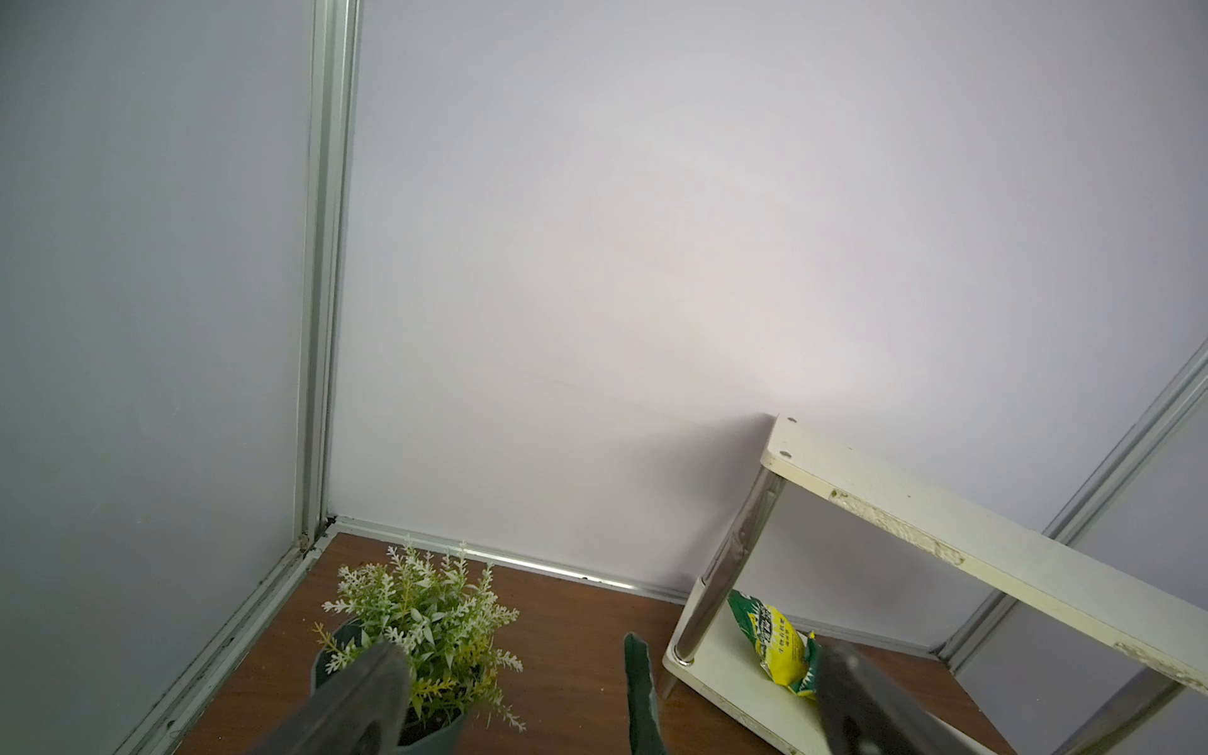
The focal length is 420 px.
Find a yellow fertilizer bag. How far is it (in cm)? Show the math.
Pixel: (786, 654)
Edges: (760, 664), (787, 621)
Apparent size = √((787 - 760)² + (664 - 621)²) = 51 px
Physical size ≈ 6.3 cm
Depth = focal length × physical size / apparent size = 420 × 6.3 / 51 = 51.9 cm
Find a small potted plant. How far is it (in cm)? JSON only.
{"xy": [417, 604], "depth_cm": 34.7}
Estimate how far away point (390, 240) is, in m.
0.508
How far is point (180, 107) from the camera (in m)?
0.299
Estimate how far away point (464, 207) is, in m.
0.497
